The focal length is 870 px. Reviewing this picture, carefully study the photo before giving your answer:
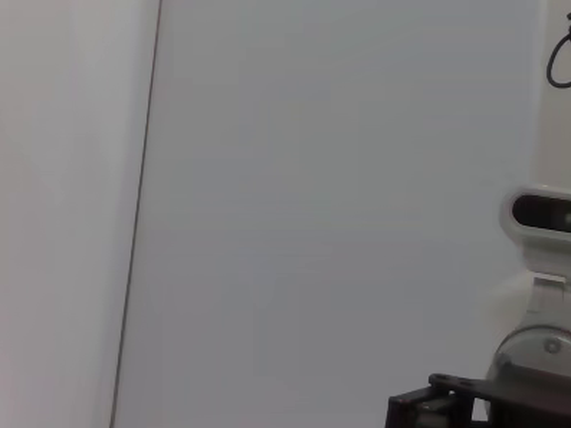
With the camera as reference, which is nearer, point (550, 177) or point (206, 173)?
point (206, 173)

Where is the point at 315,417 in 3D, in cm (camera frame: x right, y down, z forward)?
(2.8, 18.9, 82.7)

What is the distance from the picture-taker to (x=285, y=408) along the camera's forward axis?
83.5cm

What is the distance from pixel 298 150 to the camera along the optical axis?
2.813 feet

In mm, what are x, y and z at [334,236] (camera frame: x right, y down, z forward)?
(47, 21, 839)

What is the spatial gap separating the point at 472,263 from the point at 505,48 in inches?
8.11

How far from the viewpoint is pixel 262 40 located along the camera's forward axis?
0.878 m

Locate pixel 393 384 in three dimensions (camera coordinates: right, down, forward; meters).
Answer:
(0.099, 0.156, 0.810)

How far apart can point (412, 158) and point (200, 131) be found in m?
0.217

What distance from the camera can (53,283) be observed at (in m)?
0.760

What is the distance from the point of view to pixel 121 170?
0.864m

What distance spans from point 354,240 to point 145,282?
0.704 feet

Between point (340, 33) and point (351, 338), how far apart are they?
29.7 centimetres

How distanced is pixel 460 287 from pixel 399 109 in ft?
0.588

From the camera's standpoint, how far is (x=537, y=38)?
2.656 feet

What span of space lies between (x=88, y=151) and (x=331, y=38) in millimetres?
259

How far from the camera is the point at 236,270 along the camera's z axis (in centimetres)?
86.2

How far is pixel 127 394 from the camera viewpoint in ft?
2.869

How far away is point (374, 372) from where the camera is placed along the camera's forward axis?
0.816 metres

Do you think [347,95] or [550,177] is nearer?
[347,95]

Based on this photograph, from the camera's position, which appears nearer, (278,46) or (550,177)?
(278,46)
